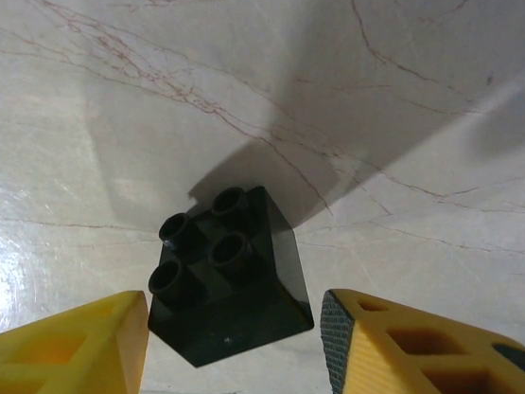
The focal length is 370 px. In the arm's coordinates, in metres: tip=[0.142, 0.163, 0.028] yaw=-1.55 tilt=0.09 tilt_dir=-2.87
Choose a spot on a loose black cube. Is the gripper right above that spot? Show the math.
Loose black cube: pixel (230, 292)
Spot straight below the gripper: (236, 310)
Offset right in the picture ≈ -0.002 m
Offset up in the picture ≈ 0.018 m
Picture right, in the arm's axes = (cos(yaw), sin(yaw)) = (cos(-1.55), sin(-1.55)) = (0.021, -1.000)
Picture up, in the arm's axes = (-sin(yaw), cos(yaw)) = (1.000, 0.021)
Move = offset right * picture right + offset up * picture up = -0.002 * (0.021, -1.000) + 0.018 * (1.000, 0.021) = (0.018, 0.002) m
New position = tip + move = (0.142, 0.163) + (0.018, 0.002) = (0.160, 0.165) m
Length of the move = sqrt(0.018^2 + 0.002^2) = 0.018 m
Lined up (within 0.02 m)? 0.018 < 0.02, so yes
